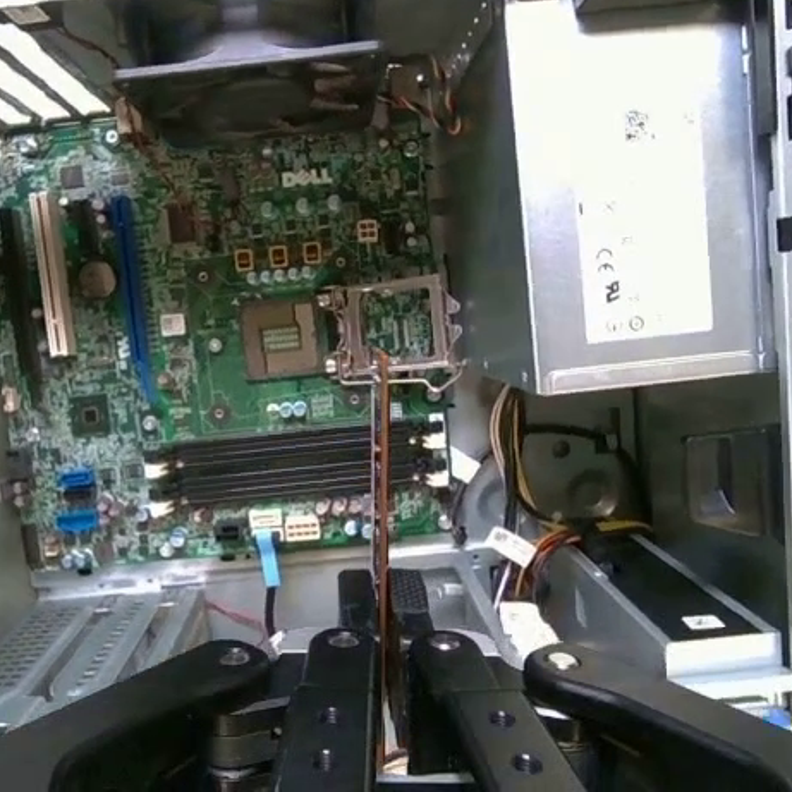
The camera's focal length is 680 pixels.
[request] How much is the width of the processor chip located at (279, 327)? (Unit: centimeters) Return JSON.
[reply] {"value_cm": 4.1}
